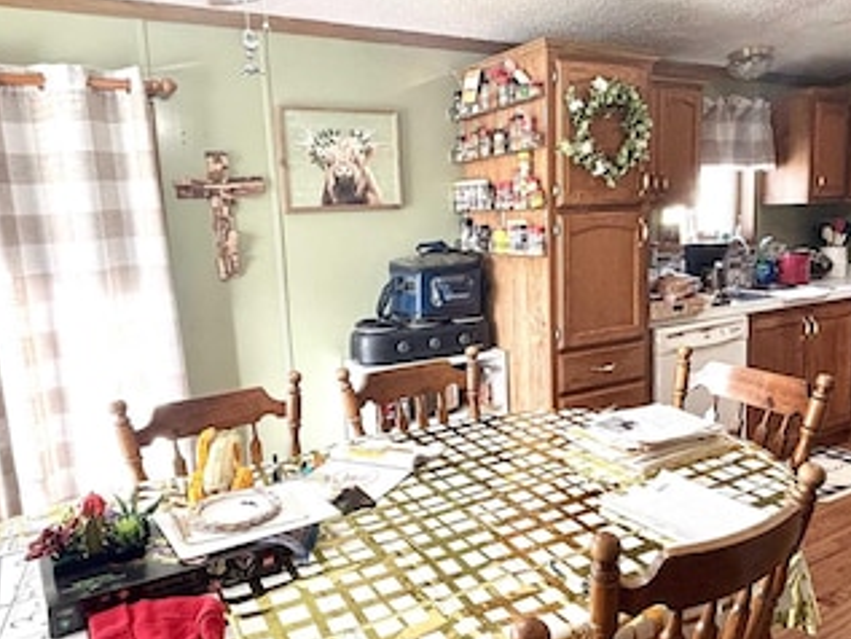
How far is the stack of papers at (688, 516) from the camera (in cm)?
140.7
